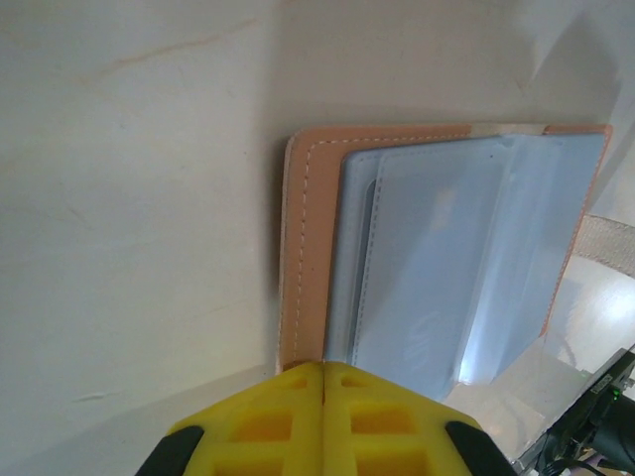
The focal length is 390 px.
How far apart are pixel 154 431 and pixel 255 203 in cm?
5.2

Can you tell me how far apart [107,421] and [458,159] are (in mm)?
96

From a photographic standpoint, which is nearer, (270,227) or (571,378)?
(270,227)

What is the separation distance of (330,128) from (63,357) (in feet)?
0.202

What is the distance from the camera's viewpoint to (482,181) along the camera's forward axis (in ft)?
0.353

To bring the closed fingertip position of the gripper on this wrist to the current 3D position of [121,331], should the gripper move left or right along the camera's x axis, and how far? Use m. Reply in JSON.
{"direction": "left", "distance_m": 0.036}

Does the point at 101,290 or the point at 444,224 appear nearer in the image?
the point at 101,290

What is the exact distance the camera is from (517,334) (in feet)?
0.542

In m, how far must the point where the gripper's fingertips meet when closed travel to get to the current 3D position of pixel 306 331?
0.015

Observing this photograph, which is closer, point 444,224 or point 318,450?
point 318,450

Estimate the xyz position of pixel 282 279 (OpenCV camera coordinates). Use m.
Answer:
(-0.008, 0.009, 0.082)

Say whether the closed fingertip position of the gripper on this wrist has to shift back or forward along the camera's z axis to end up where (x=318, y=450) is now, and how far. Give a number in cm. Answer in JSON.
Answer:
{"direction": "back", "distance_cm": 3.6}

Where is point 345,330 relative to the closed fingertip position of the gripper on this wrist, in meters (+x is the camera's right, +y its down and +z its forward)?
(0.005, -0.012, 0.001)

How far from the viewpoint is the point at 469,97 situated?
0.345 feet

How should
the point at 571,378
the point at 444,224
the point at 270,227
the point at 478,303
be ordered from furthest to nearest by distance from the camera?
the point at 571,378
the point at 478,303
the point at 444,224
the point at 270,227

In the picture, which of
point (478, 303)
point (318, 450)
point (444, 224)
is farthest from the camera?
point (478, 303)

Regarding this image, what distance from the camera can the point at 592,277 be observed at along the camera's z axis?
0.242 m

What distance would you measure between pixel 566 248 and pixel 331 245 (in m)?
0.138

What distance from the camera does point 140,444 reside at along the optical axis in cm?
8.0

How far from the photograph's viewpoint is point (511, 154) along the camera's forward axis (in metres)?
0.112

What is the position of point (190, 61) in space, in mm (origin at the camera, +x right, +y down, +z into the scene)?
(-20, -27, 60)

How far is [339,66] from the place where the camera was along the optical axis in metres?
0.077

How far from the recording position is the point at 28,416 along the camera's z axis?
0.210ft

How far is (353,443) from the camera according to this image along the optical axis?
59mm

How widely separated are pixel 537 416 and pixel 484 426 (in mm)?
105

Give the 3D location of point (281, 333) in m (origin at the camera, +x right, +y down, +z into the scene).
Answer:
(-0.008, 0.022, 0.087)

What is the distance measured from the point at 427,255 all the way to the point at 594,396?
0.390 m
